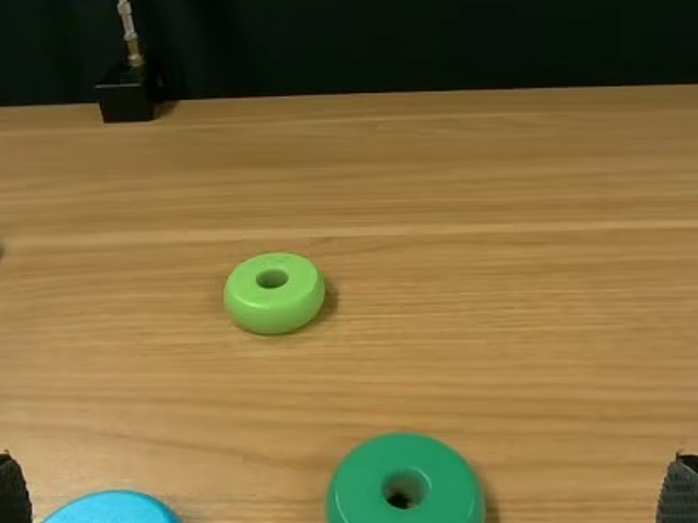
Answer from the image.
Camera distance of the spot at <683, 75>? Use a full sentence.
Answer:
The camera sees the spot at <683, 75> at a depth of 666 millimeters.
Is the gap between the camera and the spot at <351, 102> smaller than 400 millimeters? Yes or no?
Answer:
no
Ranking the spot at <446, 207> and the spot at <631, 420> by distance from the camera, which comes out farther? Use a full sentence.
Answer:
Looking at the spot at <446, 207> and the spot at <631, 420>, the one further back is the spot at <446, 207>.
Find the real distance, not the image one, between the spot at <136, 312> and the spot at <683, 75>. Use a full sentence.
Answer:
The estimated distance from the spot at <683, 75> to the spot at <136, 312> is 591 millimeters.
